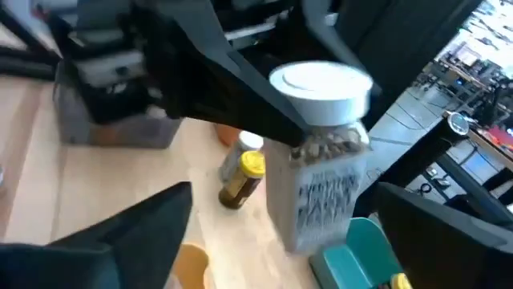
how much do we shift the wrist sideways to center the fingers on the white-lidded jar seen at (x=250, y=140)
Use inches.
Answer: 1.0 inches left
Relative to my gripper, is the yellow-lidded spice jar seen at (x=248, y=175) on the left or the right?
Answer: left
To get my fingers lined up with the lid seen at (x=252, y=157), which way and how far do I move sideways (inches)?
Answer: 0.8 inches left
Checking: how far is the lid seen at (x=252, y=157) from my camera right now (inches)?
Answer: 16.6 inches
How much approach distance remains between the fingertips and the white-lidded jar seen at (x=250, y=140) (inches)?
Answer: 13.1 inches
